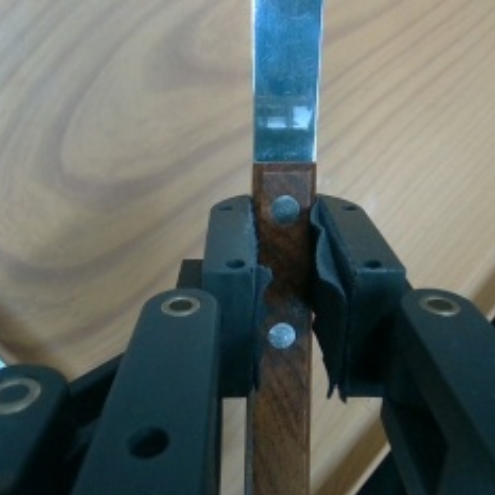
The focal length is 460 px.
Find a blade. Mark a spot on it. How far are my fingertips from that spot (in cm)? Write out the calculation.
Where the fingertips would meet: pixel (291, 263), depth ≈ 11.2 cm
Blade: pixel (277, 143), depth ≈ 9.6 cm
Forward = object depth − fingertip depth = 9.6 − 11.2 = -1.6 cm
Right of the fingertips ≈ -0.4 cm
Down from the fingertips ≈ -2.5 cm
Total distance = √(forward² + right² + down²) = √((-1.6)² + (-0.4)² + (-2.5)²) = 3.0 cm
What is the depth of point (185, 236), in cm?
15.5
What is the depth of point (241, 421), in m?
0.159
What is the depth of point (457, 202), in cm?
19.3
